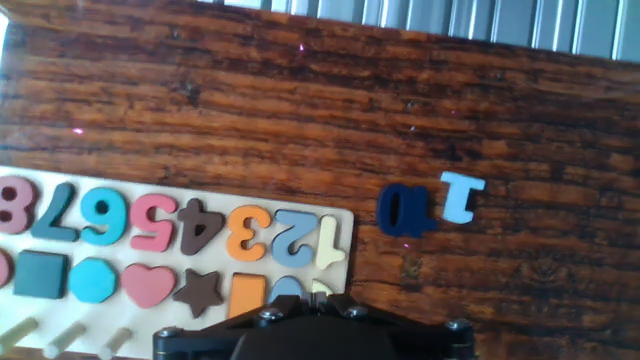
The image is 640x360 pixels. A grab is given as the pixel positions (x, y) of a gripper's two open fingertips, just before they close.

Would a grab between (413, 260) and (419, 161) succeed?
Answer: Yes

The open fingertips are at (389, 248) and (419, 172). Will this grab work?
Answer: Yes

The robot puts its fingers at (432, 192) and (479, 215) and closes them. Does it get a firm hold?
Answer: Yes

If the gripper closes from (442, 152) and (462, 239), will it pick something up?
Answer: Yes

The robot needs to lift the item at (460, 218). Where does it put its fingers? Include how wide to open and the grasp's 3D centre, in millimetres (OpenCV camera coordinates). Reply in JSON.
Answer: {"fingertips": [[454, 154], [459, 238]], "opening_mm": 75, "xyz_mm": [120, 18, 405]}

